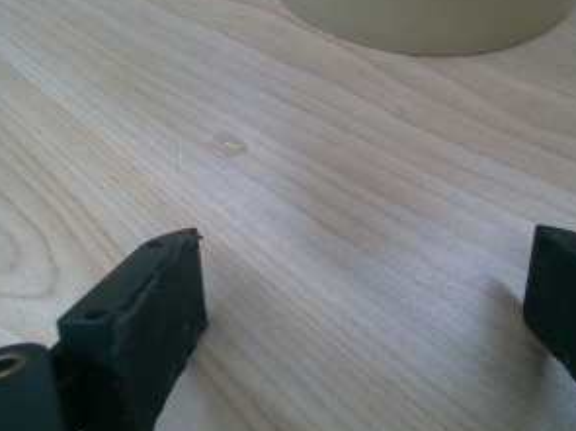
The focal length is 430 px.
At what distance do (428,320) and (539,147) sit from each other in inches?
2.58

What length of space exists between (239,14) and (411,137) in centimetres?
8.2

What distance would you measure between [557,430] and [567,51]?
0.403ft

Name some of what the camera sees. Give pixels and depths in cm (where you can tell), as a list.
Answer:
- tub [424,16]: 13.1 cm
- small clear drop [231,143]

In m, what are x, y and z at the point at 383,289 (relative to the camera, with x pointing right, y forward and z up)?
(0.024, 0.103, -0.018)

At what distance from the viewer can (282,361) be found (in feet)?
0.318

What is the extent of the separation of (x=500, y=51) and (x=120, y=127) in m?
0.129

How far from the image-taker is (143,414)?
0.063 meters

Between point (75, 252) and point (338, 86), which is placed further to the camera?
point (338, 86)

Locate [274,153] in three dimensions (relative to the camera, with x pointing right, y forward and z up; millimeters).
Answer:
(-4, 127, 18)

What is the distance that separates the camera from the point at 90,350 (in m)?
0.059

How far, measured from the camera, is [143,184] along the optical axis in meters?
0.125

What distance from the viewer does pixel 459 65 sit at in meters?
0.139

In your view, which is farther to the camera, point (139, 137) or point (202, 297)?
point (139, 137)

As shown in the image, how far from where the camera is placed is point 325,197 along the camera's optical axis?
4.63 inches

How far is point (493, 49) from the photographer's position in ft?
0.458

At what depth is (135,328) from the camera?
62mm

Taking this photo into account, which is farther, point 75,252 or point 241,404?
point 75,252
